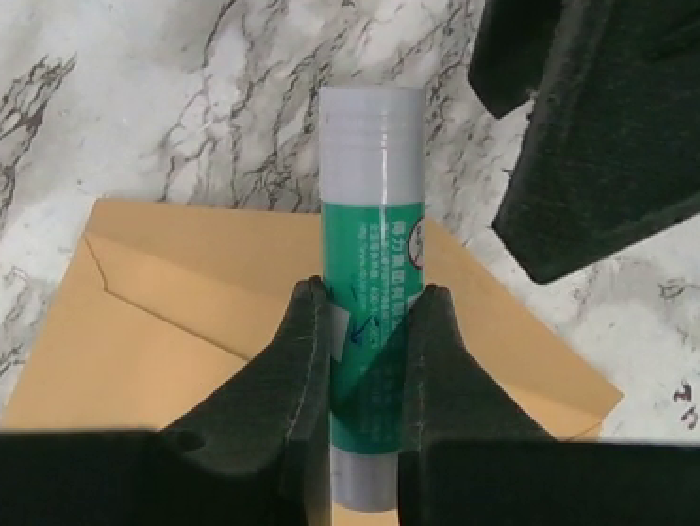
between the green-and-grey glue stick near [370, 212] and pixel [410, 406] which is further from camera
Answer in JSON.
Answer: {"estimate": "green-and-grey glue stick near [370, 212]"}
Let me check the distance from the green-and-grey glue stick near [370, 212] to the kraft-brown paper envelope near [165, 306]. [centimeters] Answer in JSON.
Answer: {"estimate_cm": 16.7}
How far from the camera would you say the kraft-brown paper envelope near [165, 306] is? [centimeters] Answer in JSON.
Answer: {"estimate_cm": 27.9}
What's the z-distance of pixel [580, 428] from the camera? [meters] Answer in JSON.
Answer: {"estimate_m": 0.310}
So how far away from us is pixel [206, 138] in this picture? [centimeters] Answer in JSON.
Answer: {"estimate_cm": 28.4}
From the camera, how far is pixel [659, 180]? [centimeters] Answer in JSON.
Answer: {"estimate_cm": 9.5}
